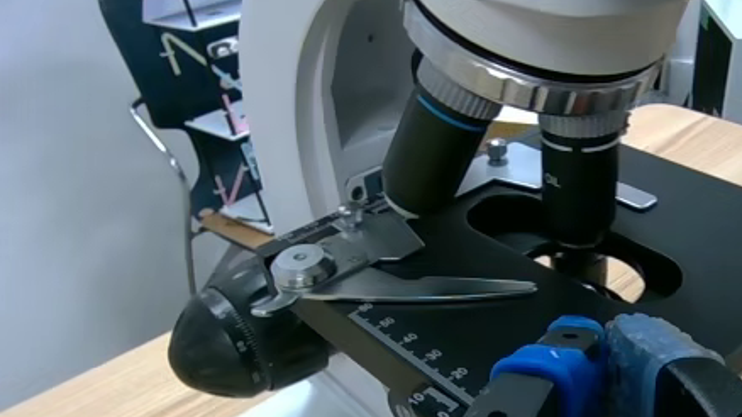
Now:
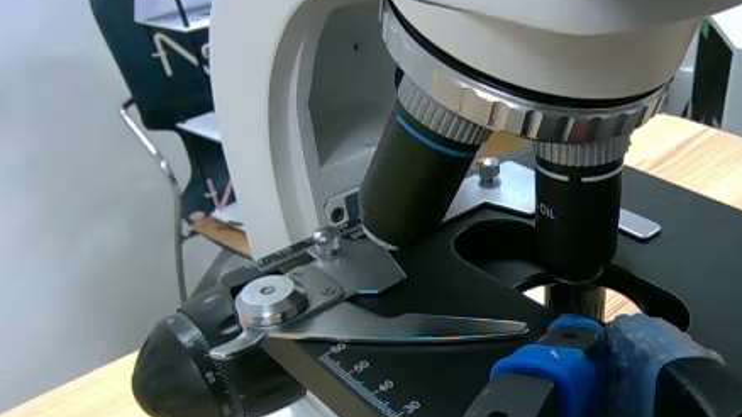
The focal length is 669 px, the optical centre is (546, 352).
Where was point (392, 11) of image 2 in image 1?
[412, 0]
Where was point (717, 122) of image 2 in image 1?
[717, 112]
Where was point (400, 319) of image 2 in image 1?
[420, 281]
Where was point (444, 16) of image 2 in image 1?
[460, 3]
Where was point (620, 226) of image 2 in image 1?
[618, 197]
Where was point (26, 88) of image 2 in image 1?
[37, 90]
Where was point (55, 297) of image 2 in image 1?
[68, 295]
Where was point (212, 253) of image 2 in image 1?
[221, 249]
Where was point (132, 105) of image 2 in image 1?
[142, 105]
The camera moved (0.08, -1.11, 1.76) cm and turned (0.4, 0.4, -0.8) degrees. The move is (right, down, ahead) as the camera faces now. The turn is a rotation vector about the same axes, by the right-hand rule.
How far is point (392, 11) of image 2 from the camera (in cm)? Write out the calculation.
Same point in image 1: (412, 0)
Lens distortion: small
Without the rotation = (412, 0) rotated by (-0.4, -0.4, 0.8) degrees = (413, 4)
Shift in x = 413 - 392 = 21 px
Pixels from centre = 413 - 546 = -133 px
Depth = (focal length * move right - pixels from centre * move ahead) / shift = (669 * 0.08 - (-133) * 1.76) / 21 = (53.52 - (-234.08)) / 21 = 287.6 / 21 = 13.7 cm
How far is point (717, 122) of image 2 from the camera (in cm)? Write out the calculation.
Same point in image 1: (717, 112)
Lens distortion: small
Without the rotation = (717, 112) rotated by (-0.4, -0.4, 0.8) degrees = (715, 120)
Shift in x = 715 - 717 = -2 px, too small to triangulate
Depth: about 187.9 cm
